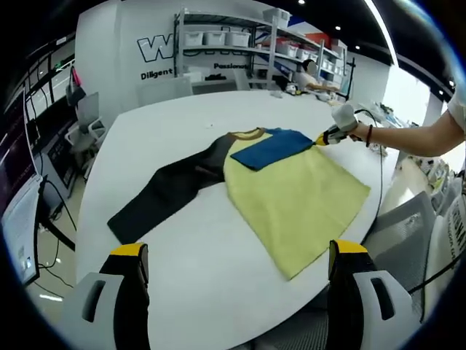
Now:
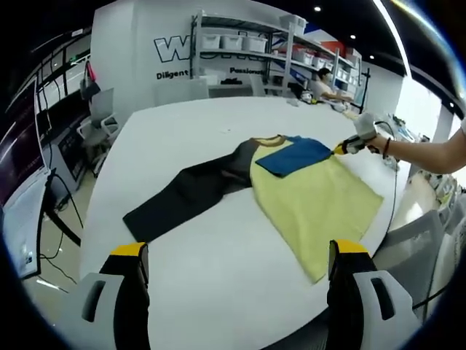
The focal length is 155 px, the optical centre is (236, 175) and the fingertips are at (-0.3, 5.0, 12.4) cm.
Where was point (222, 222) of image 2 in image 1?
[196, 219]
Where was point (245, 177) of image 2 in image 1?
[218, 172]
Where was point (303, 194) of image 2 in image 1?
[279, 187]
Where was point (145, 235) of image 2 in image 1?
[129, 238]
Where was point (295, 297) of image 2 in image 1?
[271, 295]
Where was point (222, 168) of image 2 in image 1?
[196, 164]
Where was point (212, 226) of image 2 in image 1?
[187, 223]
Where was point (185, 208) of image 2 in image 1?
[162, 208]
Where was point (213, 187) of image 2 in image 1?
[188, 185]
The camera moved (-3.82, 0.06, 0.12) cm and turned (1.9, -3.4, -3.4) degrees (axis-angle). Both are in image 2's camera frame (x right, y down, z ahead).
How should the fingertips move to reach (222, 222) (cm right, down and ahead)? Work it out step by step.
Same point in image 1: (196, 219)
Lens distortion: too large to triangulate
Estimated depth ≈ 27.0 cm
Right of the camera ≈ -2.5 cm
Down from the camera ≈ 8.6 cm
Offset = (right, down, depth) − fingertips = (-2.5, 8.6, 27.0) − (-0.3, 5.0, 12.4) = (-2.2, 3.6, 14.6) cm
If I closed now, would that point be between the fingertips? no
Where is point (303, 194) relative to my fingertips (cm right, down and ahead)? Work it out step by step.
Same point in image 1: (279, 187)
Lens distortion: too large to triangulate
Estimated depth ≈ 32.9 cm
Right of the camera ≈ 15.5 cm
Down from the camera ≈ 4.4 cm
Offset = (right, down, depth) − fingertips = (15.5, 4.4, 32.9) − (-0.3, 5.0, 12.4) = (15.8, -0.6, 20.5) cm
If I closed now, would that point be between the fingertips? no
